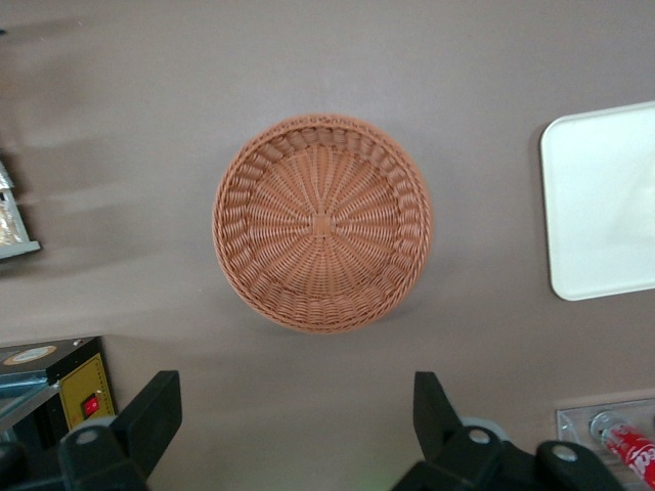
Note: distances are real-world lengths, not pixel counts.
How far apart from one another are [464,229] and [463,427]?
503 mm

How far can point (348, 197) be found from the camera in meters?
0.562

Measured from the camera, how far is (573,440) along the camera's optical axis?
62.7 centimetres

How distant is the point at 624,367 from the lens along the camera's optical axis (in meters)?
0.609

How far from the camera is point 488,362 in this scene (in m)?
0.613

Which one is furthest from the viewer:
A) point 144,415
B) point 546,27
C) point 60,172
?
point 60,172

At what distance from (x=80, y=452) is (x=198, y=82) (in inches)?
21.83

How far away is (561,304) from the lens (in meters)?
0.596

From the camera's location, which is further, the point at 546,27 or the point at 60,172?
the point at 60,172

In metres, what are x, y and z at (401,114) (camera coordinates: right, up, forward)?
(0.100, 0.193, 0.558)

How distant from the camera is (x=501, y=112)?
55.5 cm

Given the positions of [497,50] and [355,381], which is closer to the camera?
[497,50]

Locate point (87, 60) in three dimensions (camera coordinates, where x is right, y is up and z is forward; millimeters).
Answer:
(-341, 267, 554)

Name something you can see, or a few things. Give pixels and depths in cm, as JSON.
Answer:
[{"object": "basket", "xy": [322, 221], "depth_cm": 56.9}]

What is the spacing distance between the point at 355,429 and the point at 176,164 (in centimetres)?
49.3

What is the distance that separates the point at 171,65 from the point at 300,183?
0.244 meters

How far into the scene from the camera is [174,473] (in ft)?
2.140

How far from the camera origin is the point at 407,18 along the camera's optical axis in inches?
21.19
